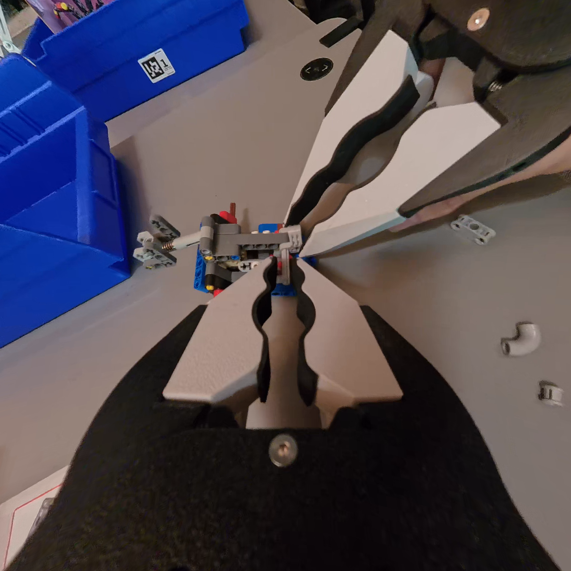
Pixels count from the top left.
In the comparison between the small grey bush at (548, 394) and the pale holed connector at (473, 228), the closer to the camera is the small grey bush.
Measured from the camera, the blue bin at (55, 197) is 300 millimeters away.
From the camera's viewpoint, the farther of the surface at (375, 406) and the surface at (167, 125) is the surface at (167, 125).
Of the surface at (126, 402) and the surface at (100, 271), the one sitting further away is the surface at (100, 271).
Along the camera's viewing axis, the surface at (423, 437) is 56 millimeters out.
Comparing the surface at (273, 102) and the surface at (95, 306), the smaller distance from the camera belongs to the surface at (95, 306).
A straight line from the pale holed connector at (473, 228) to the blue bin at (55, 197) would be 440 millimeters long.
In the real scene, the surface at (95, 306) and the small grey bush at (548, 394) are separated by 320 millimeters, point to point.
